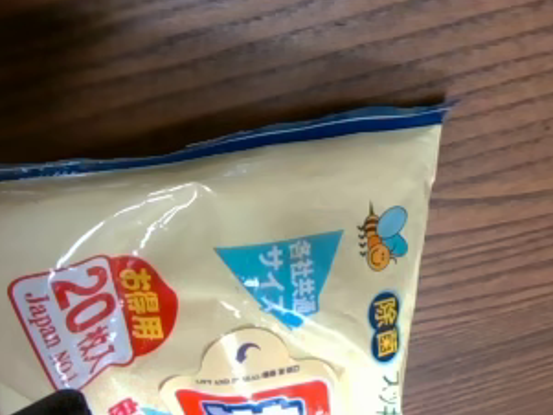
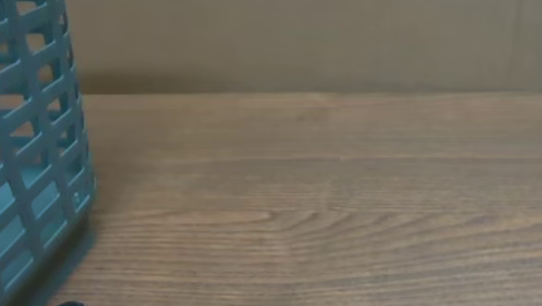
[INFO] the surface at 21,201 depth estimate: 30 cm.
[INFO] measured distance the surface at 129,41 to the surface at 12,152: 39 cm.
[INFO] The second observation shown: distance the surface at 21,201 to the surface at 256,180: 20 cm.
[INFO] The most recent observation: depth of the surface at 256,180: 45 cm.
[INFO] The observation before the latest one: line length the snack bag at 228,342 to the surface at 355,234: 4 cm.
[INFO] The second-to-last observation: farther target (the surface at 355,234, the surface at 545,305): The surface at 545,305.
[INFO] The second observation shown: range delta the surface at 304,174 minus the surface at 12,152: 16 cm.
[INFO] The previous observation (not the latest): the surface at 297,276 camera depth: 15 cm.
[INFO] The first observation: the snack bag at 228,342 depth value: 16 cm.
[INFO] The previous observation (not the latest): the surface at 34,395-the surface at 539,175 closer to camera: The surface at 34,395.
